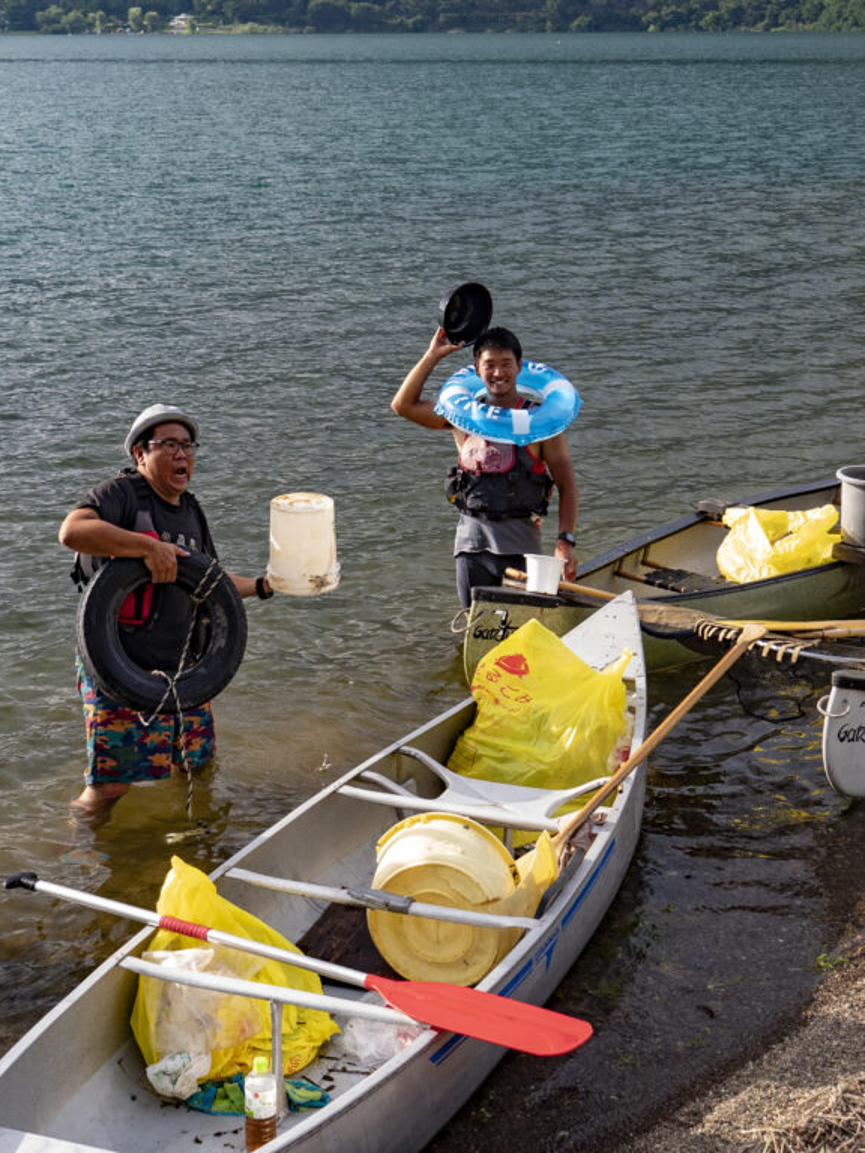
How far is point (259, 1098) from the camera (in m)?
4.797
